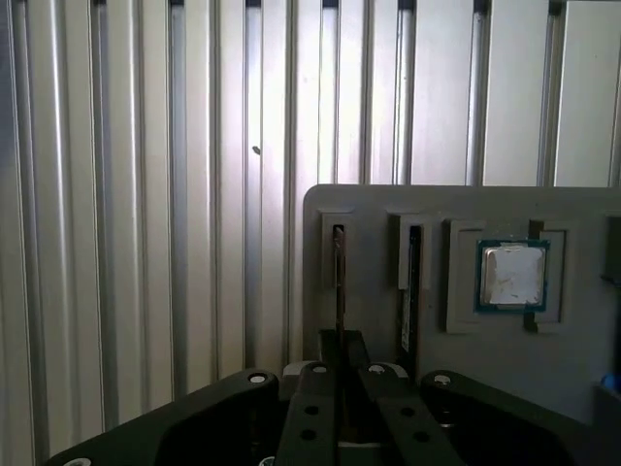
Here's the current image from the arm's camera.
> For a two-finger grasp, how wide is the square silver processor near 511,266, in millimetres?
~32mm
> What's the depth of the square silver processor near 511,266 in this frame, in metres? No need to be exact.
~0.19m
